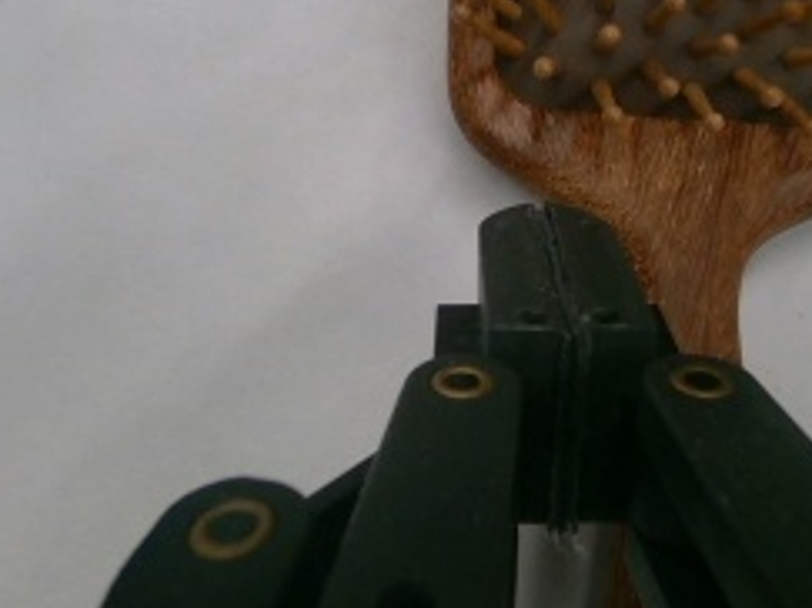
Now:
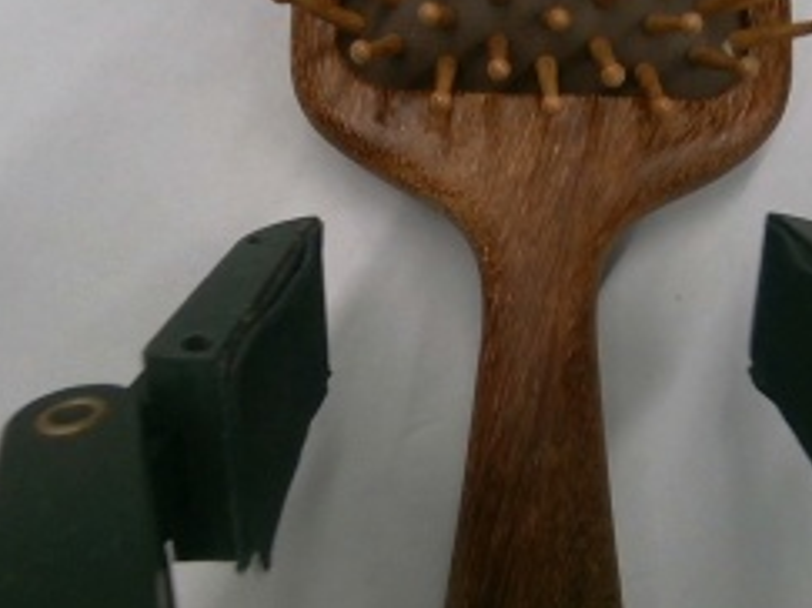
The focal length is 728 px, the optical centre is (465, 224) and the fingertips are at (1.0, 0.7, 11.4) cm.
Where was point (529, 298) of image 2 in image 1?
[681, 303]
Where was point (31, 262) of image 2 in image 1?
[188, 262]
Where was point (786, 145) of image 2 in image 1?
out of view
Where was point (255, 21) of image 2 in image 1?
[399, 48]
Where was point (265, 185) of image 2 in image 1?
[408, 199]
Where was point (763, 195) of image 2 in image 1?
out of view
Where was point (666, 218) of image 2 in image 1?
[787, 244]
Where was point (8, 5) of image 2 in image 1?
[168, 24]
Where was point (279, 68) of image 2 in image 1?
[423, 90]
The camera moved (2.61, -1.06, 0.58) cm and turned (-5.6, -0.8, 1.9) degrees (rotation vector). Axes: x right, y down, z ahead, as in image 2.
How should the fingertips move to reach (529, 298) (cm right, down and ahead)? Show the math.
Match in image 1: (681, 303)
Lens distortion: small
Corrected for the turn = (681, 303) rotated by (5.6, 0.8, -1.9) degrees = (692, 224)
Shift in x = 692 − 529 = 163 px
Pixels from centre = 692 − 465 = 227 px
Depth = (focal length × move right − pixels from centre × move ahead) ÷ shift = (728 × 2.61 − 227 × 0.58) ÷ 163 = (1900.08 − 131.66) ÷ 163 = 1768.42 ÷ 163 = 10.8 cm
Right of the camera = (x − centre x) × depth ÷ focal length = (529 − 465) × 10.8 ÷ 728 = 0.9 cm
Down from the camera = (y − centre y) × depth ÷ focal length = (298 − 224) × 10.8 ÷ 728 = 1.1 cm
Offset = (right, down, depth) − fingertips = (0.9, 1.1, 10.8) − (1.0, 0.7, 11.4) = (-0.1, 0.4, -0.6) cm
Would closing now pinch that exact spot? yes
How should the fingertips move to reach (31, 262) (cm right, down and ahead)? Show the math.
Match in image 1: (188, 262)
Lens distortion: small
Corrected for the turn = (188, 262) rotated by (5.6, 0.8, -1.9) degrees = (200, 200)
Shift in x = 200 − 31 = 169 px
Pixels from centre = 200 − 465 = -265 px
Depth = (focal length × move right − pixels from centre × move ahead) ÷ shift = (728 × 2.61 − (-265) × 0.58) ÷ 169 = (1900.08 − (-153.7)) ÷ 169 = 2053.78 ÷ 169 = 12.2 cm
Right of the camera = (x − centre x) × depth ÷ focal length = (31 − 465) × 12.2 ÷ 728 = -7.3 cm
Down from the camera = (y − centre y) × depth ÷ focal length = (262 − 224) × 12.2 ÷ 728 = 0.6 cm
Offset = (right, down, depth) − fingertips = (-7.3, 0.6, 12.2) − (1.0, 0.7, 11.4) = (-8.3, -0.1, 0.8) cm
Would closing now pinch that exact spot? no
